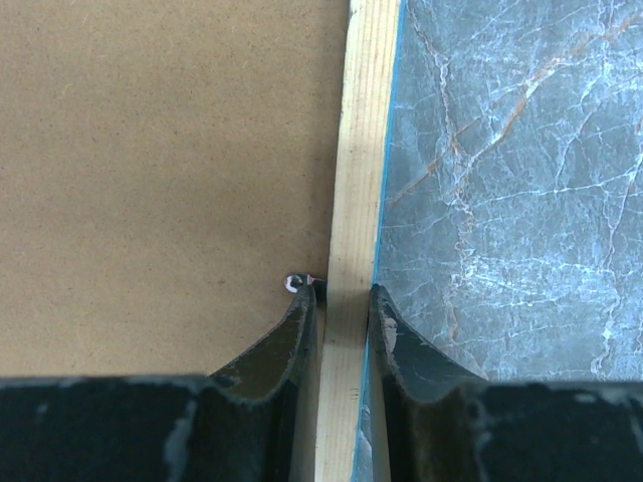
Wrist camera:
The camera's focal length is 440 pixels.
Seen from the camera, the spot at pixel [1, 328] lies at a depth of 17.8 cm.
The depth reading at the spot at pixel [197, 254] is 15.5 cm.
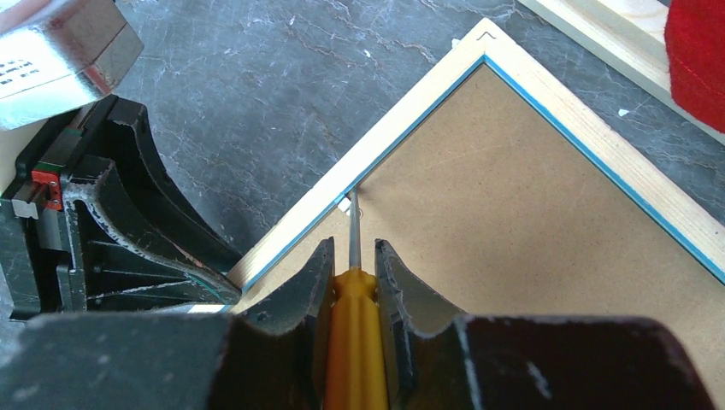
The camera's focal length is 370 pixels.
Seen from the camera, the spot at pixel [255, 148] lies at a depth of 25.3 cm.
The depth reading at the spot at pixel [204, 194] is 26.3 cm.
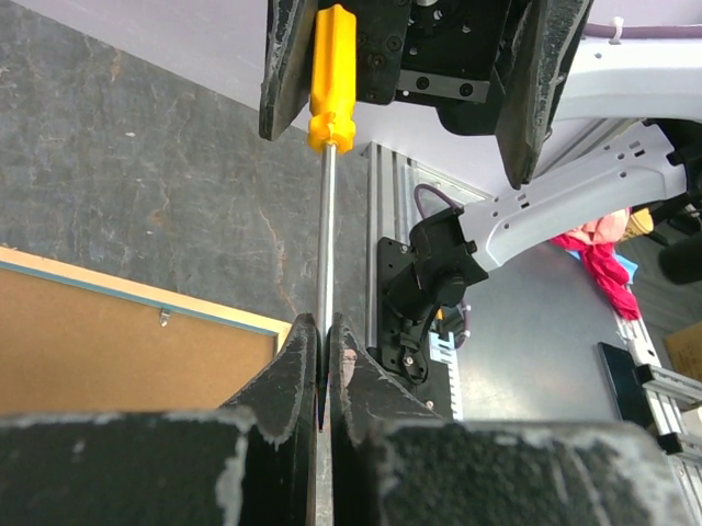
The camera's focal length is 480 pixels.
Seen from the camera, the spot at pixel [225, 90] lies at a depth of 68.0 cm.
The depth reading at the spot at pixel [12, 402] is 34.4 cm.
